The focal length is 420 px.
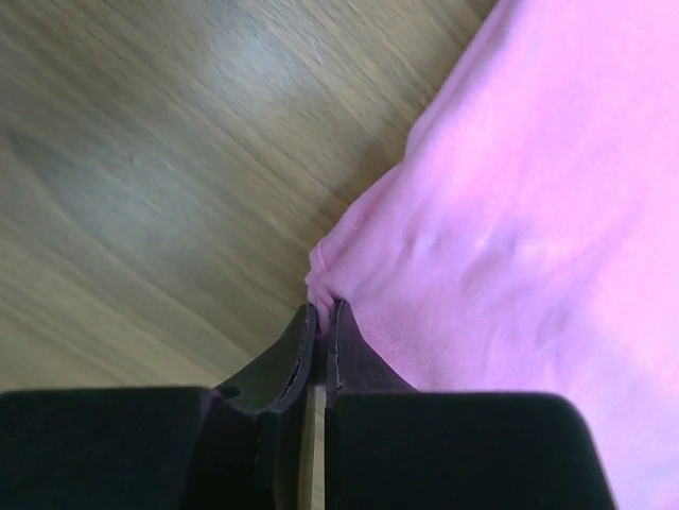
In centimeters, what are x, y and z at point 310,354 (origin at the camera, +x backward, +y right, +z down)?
(-9.8, -0.7, 2.3)

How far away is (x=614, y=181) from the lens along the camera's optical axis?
0.491 ft

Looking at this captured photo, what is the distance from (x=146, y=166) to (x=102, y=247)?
0.110ft

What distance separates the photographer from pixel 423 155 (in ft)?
0.451

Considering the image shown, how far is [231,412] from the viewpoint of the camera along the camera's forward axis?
0.040 m

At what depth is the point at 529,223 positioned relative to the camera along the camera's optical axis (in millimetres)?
150

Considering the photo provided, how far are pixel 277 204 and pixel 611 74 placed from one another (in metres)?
0.122

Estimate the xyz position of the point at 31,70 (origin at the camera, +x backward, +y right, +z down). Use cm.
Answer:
(-12.9, -9.7, -5.8)

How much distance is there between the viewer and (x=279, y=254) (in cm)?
15.6

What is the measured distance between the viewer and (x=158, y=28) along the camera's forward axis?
0.425ft

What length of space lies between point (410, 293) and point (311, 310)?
0.040 metres

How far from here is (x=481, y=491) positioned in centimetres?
2.9

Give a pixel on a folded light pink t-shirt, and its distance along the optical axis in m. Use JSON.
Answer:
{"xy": [530, 213], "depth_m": 0.149}

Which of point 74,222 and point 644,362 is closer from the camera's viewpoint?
point 74,222

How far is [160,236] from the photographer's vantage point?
14.9 centimetres

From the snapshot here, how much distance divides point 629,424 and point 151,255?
21.6 cm

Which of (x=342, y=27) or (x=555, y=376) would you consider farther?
(x=555, y=376)

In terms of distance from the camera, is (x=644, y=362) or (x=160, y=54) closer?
(x=160, y=54)
